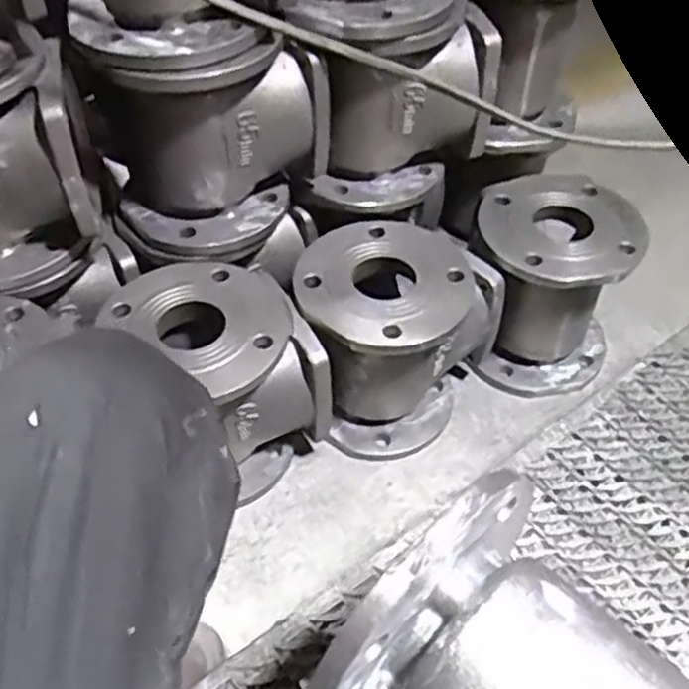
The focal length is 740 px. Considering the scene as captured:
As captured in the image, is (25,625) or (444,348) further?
(444,348)

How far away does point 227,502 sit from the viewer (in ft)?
1.231

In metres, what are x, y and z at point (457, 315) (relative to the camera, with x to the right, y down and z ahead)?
(0.107, -0.028, 0.698)

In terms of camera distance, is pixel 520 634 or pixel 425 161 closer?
pixel 520 634

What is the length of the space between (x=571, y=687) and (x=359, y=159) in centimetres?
58.6

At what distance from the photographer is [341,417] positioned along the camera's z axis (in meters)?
0.827

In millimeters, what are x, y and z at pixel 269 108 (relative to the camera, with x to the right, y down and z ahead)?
(-71, -223, 699)

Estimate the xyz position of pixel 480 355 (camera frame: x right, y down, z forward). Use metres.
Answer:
(0.155, 0.013, 0.844)

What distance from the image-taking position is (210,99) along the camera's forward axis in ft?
2.141

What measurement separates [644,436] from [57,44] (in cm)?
62.0

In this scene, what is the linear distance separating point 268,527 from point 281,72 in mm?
451

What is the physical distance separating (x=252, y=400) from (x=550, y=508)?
0.963 feet

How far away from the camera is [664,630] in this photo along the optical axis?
508 millimetres

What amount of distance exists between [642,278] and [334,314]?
68.6 cm

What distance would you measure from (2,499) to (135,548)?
6.0 centimetres

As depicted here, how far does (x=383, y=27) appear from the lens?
63.6 cm

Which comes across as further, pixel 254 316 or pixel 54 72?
pixel 254 316

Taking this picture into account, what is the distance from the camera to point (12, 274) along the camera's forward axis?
0.720 m

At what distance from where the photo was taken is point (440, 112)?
0.749 meters

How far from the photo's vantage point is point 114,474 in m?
0.326

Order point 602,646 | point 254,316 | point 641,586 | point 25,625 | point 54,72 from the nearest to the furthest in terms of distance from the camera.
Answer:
point 25,625
point 602,646
point 641,586
point 54,72
point 254,316

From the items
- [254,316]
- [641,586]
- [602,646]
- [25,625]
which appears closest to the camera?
[25,625]

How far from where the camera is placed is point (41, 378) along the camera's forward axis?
0.326 meters
